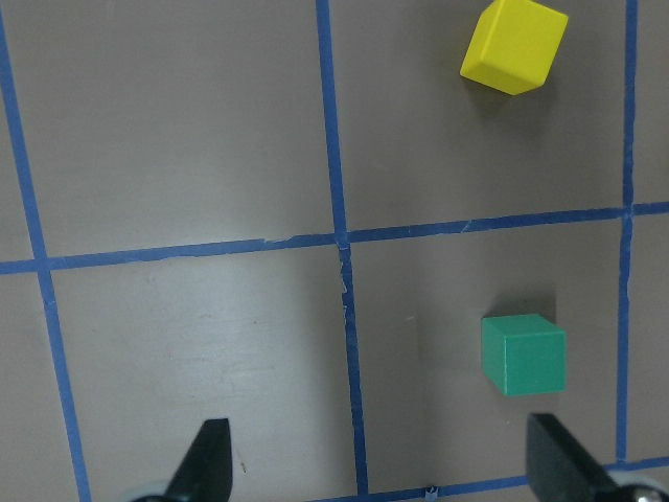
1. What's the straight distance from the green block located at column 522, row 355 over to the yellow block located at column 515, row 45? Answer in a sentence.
They're about 22.3 centimeters apart.
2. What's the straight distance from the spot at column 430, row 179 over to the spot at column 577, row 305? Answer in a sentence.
They're about 17.1 centimeters apart.
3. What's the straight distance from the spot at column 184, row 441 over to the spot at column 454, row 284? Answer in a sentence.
They're about 26.5 centimeters apart.
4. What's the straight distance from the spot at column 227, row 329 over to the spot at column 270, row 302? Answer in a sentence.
They're about 4.2 centimeters apart.
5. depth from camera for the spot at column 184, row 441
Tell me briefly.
About 41.4 centimeters from the camera.
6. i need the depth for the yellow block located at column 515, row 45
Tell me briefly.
Somewhere near 33.1 centimeters.
